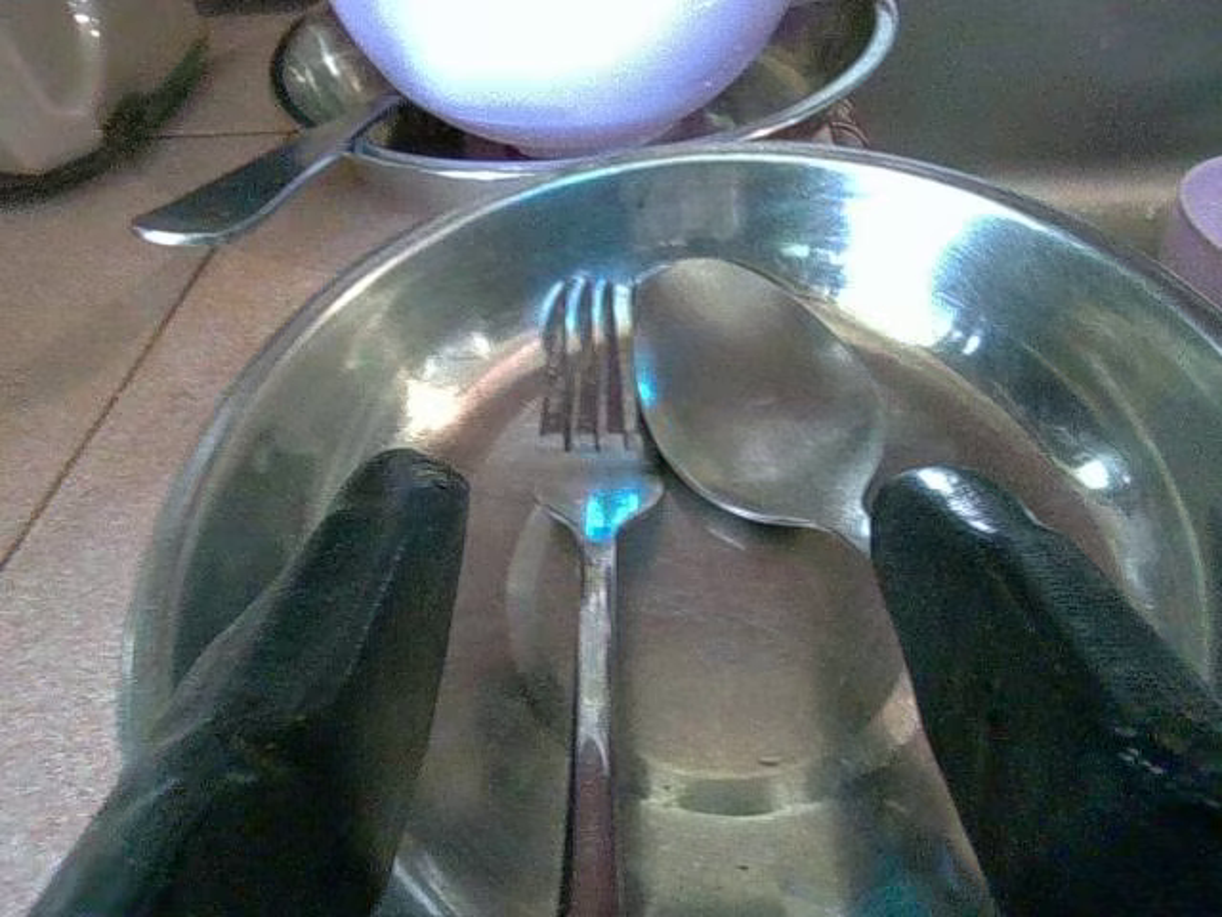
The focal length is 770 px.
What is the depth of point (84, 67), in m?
0.222
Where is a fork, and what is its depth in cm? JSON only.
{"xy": [600, 482], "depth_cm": 14.2}
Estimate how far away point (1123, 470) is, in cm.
13.2
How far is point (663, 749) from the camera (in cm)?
11.8
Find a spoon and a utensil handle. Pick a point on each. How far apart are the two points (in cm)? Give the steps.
Spoon: pixel (774, 438), depth: about 14.4 cm
Utensil handle: pixel (592, 851), depth: about 9.6 cm
Gap in the image plane: about 6.2 cm
Depth gap = 14.4 - 9.6 = 4.8 cm
Total distance = sqrt(gap in the image plane^2 + depth gap^2) = sqrt(6.2^2 + 4.8^2) = 7.8 cm
